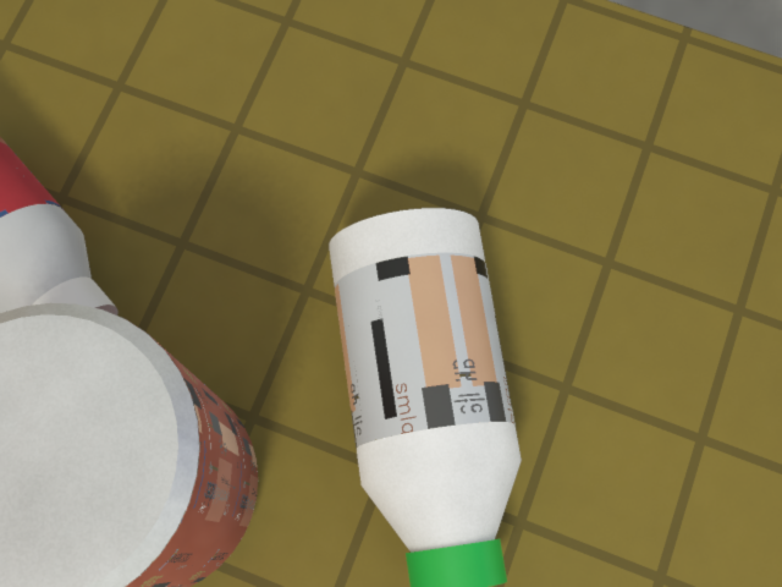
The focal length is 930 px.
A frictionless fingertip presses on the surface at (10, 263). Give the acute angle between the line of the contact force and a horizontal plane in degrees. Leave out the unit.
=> 63
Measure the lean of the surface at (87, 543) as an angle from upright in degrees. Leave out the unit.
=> 90
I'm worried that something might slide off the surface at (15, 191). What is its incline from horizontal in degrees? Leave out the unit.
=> 43
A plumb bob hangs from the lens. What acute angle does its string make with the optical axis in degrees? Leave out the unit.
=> 15
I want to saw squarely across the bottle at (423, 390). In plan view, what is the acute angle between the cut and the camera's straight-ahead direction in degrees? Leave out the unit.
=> 82
